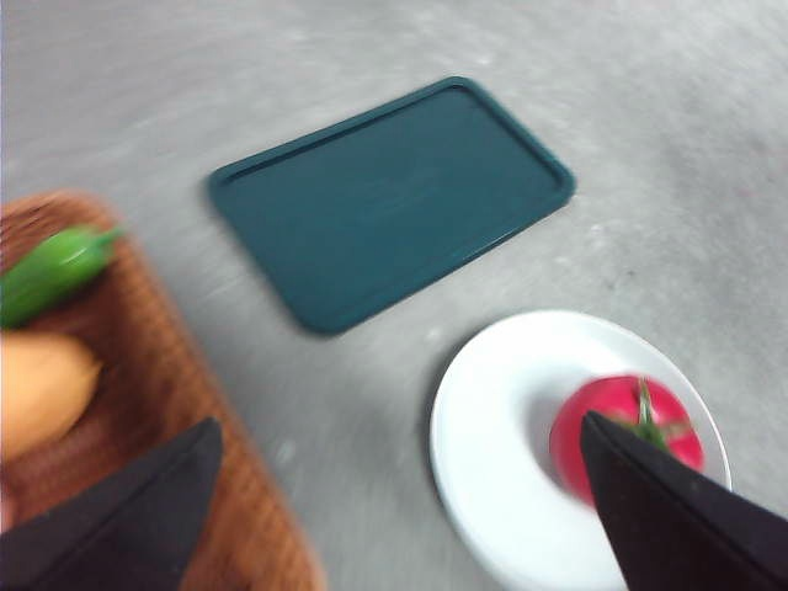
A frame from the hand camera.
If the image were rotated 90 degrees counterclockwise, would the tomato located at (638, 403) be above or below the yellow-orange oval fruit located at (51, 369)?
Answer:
above
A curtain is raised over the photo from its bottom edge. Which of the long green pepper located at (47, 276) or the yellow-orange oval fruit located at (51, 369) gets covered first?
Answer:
the yellow-orange oval fruit
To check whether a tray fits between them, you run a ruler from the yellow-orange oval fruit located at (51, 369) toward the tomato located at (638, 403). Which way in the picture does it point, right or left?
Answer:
right
